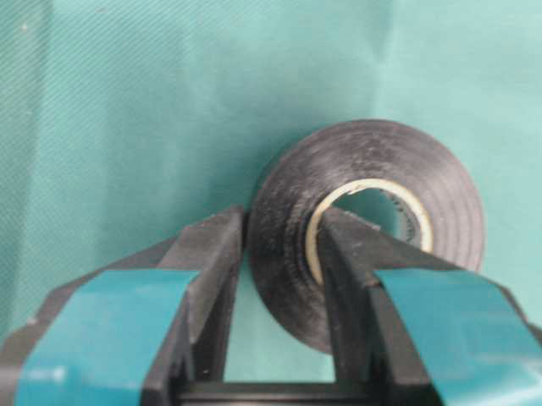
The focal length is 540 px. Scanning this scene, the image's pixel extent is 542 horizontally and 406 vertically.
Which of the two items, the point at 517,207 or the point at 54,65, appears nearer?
the point at 54,65

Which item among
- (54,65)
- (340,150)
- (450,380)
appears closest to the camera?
(450,380)

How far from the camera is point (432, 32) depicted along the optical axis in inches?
7.37

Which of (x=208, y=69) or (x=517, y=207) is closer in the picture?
(x=208, y=69)

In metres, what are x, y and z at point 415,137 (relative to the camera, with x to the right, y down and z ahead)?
(0.041, -0.017, 0.146)

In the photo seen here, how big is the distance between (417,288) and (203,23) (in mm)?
124

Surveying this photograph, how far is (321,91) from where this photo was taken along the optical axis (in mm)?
183

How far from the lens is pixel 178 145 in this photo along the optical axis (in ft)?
0.583

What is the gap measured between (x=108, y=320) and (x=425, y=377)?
0.150 feet

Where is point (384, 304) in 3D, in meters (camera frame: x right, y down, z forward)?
(0.019, 0.017, 0.084)

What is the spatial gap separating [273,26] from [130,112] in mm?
55

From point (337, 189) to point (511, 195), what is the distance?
89 millimetres

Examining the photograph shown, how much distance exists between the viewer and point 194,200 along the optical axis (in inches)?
7.10

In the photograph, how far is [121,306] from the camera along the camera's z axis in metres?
0.084

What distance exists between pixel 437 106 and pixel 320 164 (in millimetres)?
69

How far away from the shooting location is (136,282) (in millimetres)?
92

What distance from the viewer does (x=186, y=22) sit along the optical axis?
0.174 m

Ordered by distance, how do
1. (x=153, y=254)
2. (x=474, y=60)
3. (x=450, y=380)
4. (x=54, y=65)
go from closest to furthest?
(x=450, y=380), (x=153, y=254), (x=54, y=65), (x=474, y=60)

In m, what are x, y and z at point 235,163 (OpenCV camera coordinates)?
(-0.009, -0.012, 0.181)

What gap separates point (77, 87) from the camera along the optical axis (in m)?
0.171

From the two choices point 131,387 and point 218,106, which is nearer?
point 131,387

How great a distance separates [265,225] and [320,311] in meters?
0.027

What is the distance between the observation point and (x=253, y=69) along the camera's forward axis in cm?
17.9
